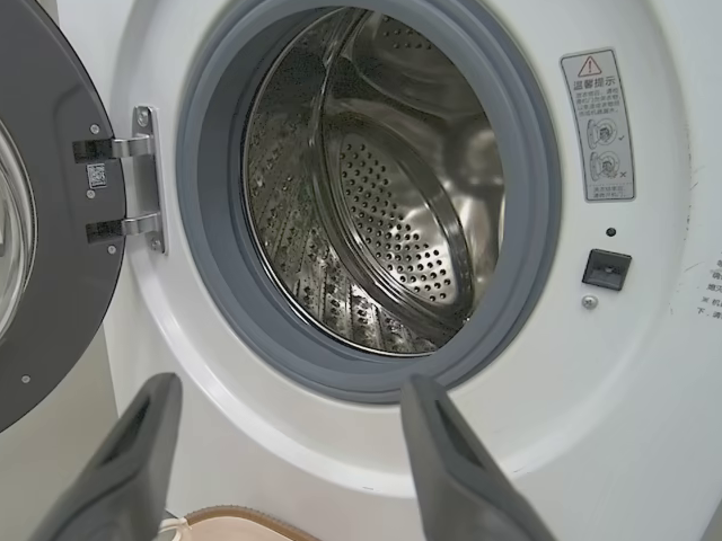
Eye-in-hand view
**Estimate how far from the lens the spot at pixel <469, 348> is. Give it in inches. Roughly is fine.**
approximately 16 in

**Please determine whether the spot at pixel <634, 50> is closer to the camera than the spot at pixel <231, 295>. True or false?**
true

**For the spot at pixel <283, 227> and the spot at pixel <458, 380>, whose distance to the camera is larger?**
the spot at pixel <283, 227>

